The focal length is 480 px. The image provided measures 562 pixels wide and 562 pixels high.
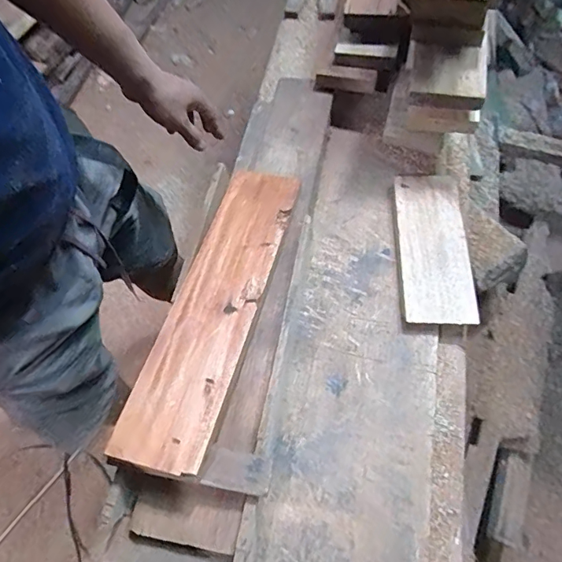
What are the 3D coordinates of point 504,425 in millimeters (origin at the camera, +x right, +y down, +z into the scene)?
(514, 333, 1096)

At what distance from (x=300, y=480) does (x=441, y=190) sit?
0.514m

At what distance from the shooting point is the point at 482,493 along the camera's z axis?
1.069m

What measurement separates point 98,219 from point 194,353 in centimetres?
21.2

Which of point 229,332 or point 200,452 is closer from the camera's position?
point 200,452

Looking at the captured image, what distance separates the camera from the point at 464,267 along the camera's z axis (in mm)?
736

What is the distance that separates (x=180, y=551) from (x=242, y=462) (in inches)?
5.09

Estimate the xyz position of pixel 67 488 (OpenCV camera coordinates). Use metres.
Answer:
(-0.545, 0.529, 1.214)

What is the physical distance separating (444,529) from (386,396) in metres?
0.175

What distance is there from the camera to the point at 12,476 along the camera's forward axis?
122.4 cm

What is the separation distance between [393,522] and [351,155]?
2.008ft

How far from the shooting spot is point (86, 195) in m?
0.585

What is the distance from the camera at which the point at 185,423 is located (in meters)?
0.528

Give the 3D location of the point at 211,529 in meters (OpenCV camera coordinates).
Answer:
(-0.078, 0.278, 0.532)

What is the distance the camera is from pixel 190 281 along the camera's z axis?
2.112 feet

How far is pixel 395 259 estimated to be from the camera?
2.509ft

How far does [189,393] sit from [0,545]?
98.1cm

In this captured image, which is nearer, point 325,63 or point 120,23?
point 120,23

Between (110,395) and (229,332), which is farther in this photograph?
(110,395)

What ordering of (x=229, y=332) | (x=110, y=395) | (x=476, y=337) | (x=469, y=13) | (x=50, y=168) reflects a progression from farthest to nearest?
(x=476, y=337) → (x=110, y=395) → (x=469, y=13) → (x=229, y=332) → (x=50, y=168)

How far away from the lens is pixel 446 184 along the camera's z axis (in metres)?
0.816

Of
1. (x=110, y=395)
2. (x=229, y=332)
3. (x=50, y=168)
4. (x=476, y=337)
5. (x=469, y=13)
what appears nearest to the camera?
(x=50, y=168)

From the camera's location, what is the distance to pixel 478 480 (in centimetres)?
107.5
